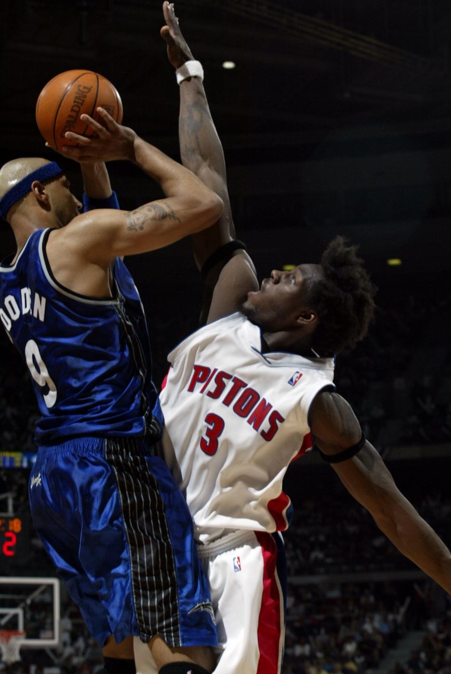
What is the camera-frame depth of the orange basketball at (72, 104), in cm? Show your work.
Edges: (36, 124), (116, 88)
Physical span parallel to the image plane ≈ 31.0 cm
Span in the image = sqrt((116 - 36)^2 + (124 - 88)^2) = 88 px
Focal length ≈ 860 px
Distance = focal length * physical span / span in the image = 860 * 31.0 / 88 = 303.0 cm
